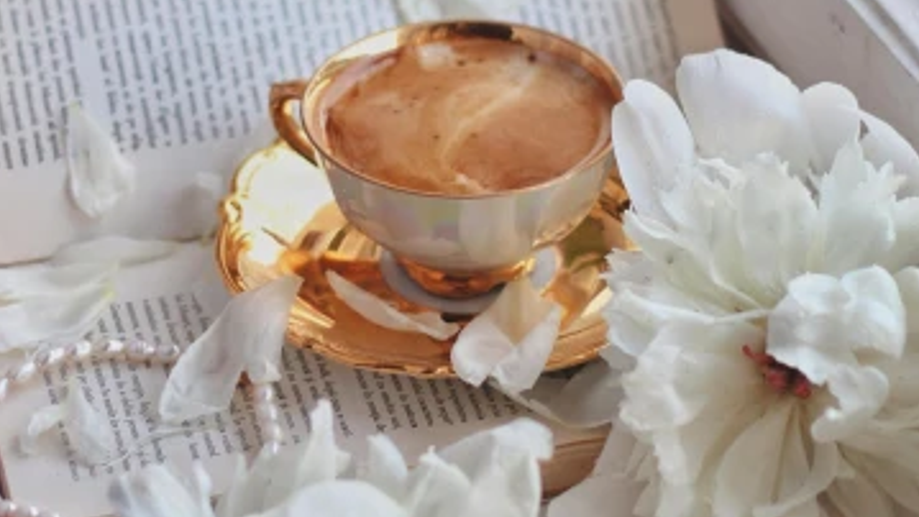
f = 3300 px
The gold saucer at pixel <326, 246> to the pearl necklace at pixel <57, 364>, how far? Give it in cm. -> 7.7
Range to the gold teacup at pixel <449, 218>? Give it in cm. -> 80.8
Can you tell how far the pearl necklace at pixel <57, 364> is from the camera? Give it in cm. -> 83.2
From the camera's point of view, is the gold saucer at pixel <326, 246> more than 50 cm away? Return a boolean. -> true
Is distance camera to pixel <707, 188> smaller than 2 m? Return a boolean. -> true
